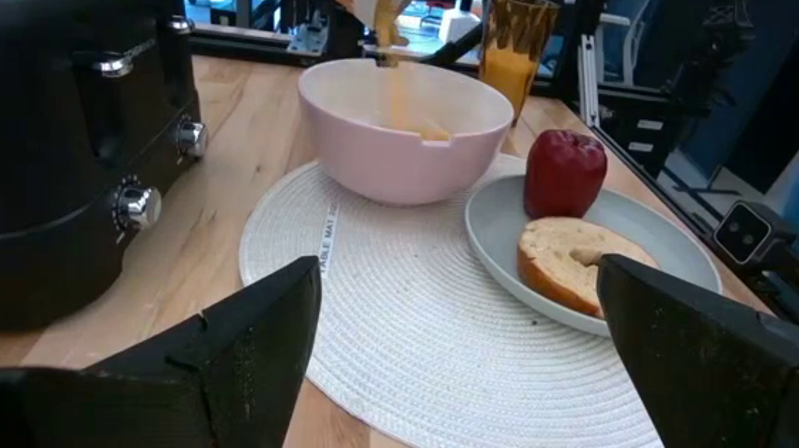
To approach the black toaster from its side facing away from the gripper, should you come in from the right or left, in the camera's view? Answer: left
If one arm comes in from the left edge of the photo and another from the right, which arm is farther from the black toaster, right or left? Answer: right
